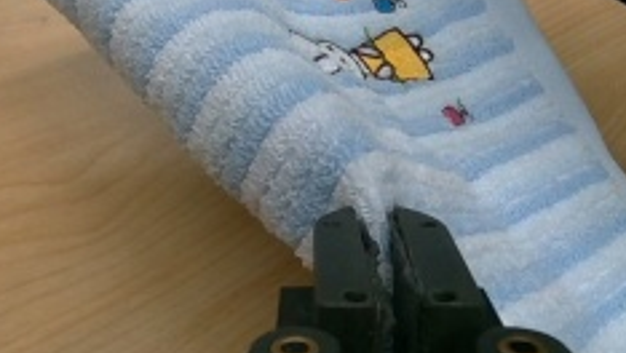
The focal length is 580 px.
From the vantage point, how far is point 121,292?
182 millimetres

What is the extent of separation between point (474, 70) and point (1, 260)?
167mm

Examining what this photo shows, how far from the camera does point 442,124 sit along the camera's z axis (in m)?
0.186

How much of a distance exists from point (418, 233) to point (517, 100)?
116 millimetres

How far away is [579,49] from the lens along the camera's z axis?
1.067 feet

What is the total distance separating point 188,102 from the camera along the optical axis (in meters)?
0.142

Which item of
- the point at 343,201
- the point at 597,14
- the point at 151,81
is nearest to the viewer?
the point at 343,201

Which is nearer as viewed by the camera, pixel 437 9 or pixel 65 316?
pixel 65 316

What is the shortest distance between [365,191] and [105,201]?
0.391ft

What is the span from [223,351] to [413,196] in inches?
3.05

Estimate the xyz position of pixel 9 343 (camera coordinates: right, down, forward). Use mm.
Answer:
(-88, 49, 165)

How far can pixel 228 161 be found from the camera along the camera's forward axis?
0.138m

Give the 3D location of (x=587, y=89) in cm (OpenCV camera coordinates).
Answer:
(14.0, -4.4, 29.9)

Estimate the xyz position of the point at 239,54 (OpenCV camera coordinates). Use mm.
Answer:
(-18, -29, 144)

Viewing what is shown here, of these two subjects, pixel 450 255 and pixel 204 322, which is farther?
pixel 204 322

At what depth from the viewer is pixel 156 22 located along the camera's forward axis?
15.1 centimetres

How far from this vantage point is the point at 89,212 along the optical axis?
0.202 m

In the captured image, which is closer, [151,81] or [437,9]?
[151,81]

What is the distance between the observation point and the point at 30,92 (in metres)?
0.238

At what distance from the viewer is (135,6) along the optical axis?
0.512 feet

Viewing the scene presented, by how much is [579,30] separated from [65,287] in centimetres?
30.5

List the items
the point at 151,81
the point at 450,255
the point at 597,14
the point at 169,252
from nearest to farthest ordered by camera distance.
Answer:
the point at 450,255 < the point at 151,81 < the point at 169,252 < the point at 597,14

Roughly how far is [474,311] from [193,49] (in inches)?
3.82
